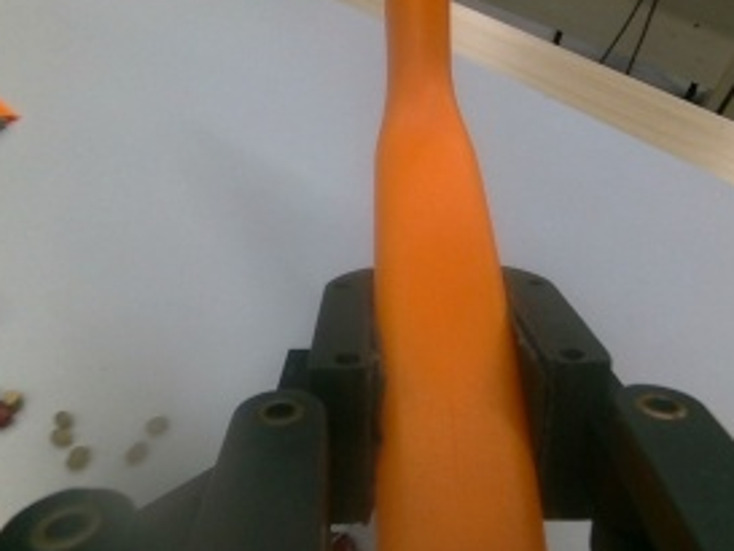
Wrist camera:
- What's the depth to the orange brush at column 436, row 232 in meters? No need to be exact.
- Approximately 0.09 meters.
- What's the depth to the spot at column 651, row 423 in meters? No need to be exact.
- Approximately 0.07 meters.
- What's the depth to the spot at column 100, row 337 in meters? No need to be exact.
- Approximately 0.17 meters.
